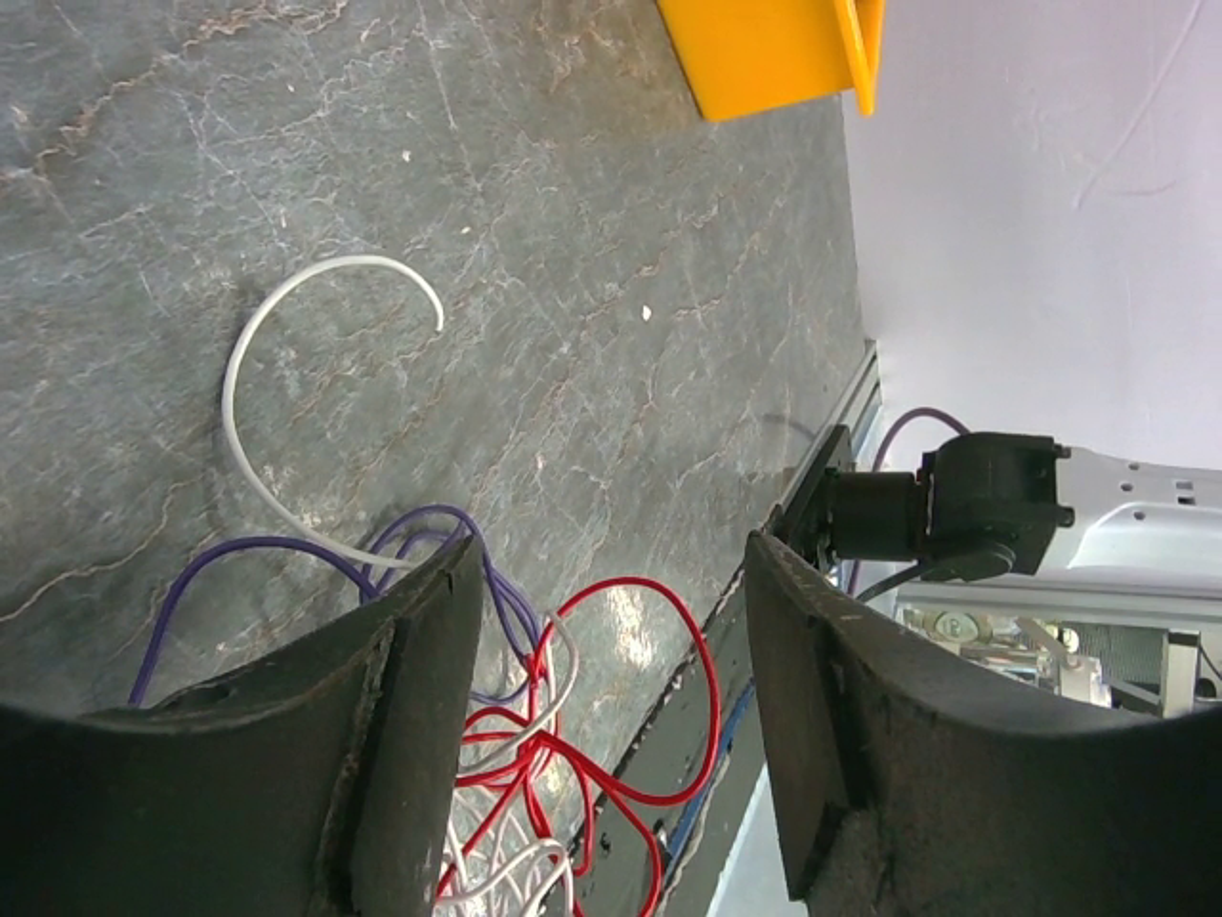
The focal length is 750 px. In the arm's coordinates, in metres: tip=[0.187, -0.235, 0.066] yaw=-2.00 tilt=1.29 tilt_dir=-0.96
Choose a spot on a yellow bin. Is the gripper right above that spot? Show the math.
Yellow bin: at (753, 56)
Where the gripper would land: (386, 557)
Gap right in the picture: about 0.159 m
Gap up in the picture: about 0.211 m
Picture right, in the arm's axes = (cos(yaw), sin(yaw)) = (cos(-2.00), sin(-2.00)) = (-0.416, -0.909)
Picture up, in the arm's axes = (-sin(yaw), cos(yaw)) = (0.909, -0.416)
Move = gap right * picture right + gap up * picture up = 0.159 * (-0.416, -0.909) + 0.211 * (0.909, -0.416) = (0.126, -0.232) m
Goal = tip + move = (0.187, -0.235) + (0.126, -0.232) = (0.313, -0.467) m
Length of the move = sqrt(0.126^2 + (-0.232)^2) = 0.264 m
Lined up (within 0.02 m)? 0.264 >= 0.02, so no
